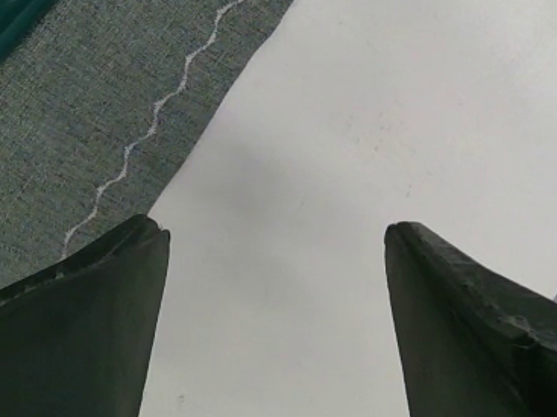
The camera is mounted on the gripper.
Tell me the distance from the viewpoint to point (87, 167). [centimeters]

24.0 centimeters or so.

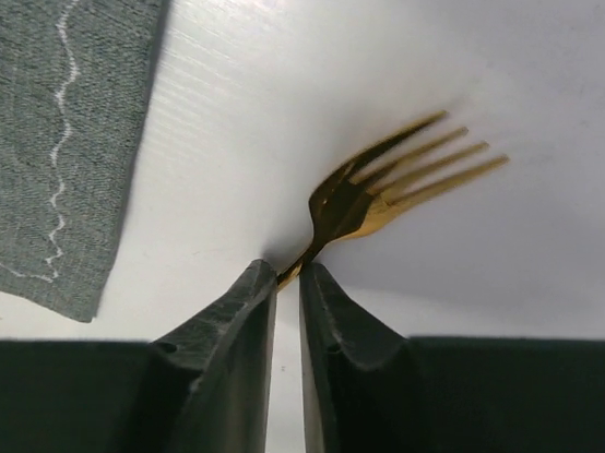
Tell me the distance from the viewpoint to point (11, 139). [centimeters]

12.8 centimeters or so.

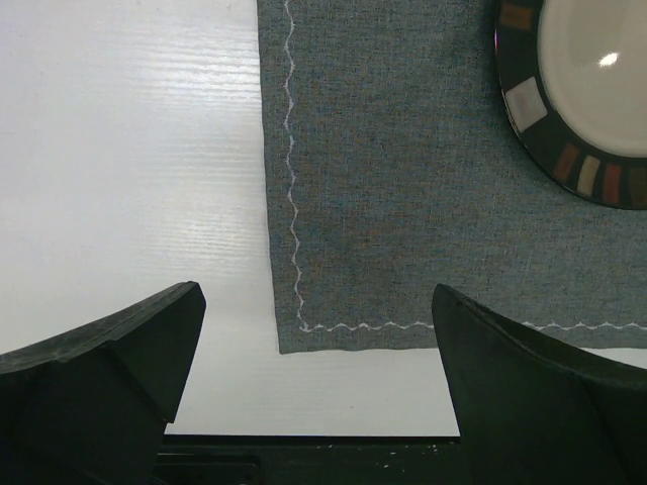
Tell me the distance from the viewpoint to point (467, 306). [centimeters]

11.4 centimeters or so.

